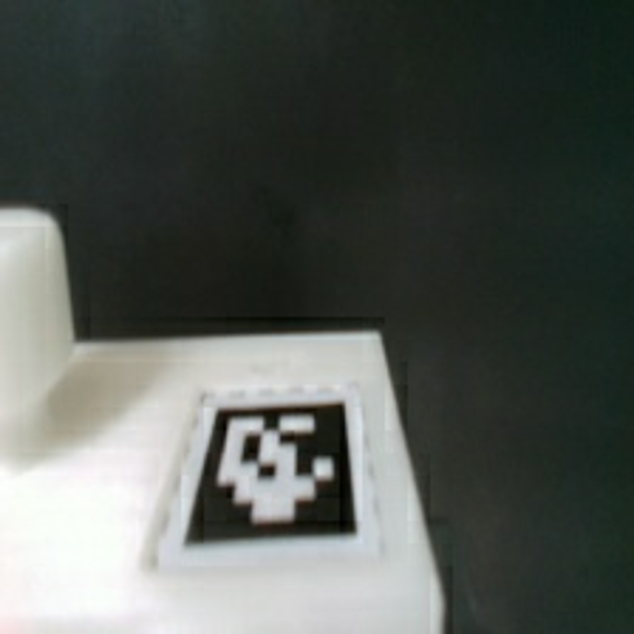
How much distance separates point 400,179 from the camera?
0.416ft

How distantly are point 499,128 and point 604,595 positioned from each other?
0.323ft

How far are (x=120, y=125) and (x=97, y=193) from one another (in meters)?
0.013

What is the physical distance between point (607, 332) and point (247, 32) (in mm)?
117

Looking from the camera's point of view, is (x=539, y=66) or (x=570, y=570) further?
(x=570, y=570)

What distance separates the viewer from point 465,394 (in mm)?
138

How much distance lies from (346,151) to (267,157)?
0.022 meters

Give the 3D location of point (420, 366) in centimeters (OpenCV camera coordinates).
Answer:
(3.0, 0.9, 13.6)

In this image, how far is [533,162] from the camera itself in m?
0.127

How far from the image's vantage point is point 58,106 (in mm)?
121

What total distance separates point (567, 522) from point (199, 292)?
12.4 cm

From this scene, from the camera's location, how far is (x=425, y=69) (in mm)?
122

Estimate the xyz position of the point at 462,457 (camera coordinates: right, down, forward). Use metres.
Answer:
(0.045, 0.026, 0.141)

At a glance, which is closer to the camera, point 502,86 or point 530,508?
point 502,86

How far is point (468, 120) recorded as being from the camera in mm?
125

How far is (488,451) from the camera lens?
14.1 cm

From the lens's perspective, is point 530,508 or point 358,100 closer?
point 358,100

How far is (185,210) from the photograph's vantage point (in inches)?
4.98

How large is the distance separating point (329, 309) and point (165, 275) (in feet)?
0.157

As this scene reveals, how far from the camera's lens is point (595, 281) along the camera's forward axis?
0.134 m

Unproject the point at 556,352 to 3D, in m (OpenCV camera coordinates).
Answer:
(0.072, 0.007, 0.137)
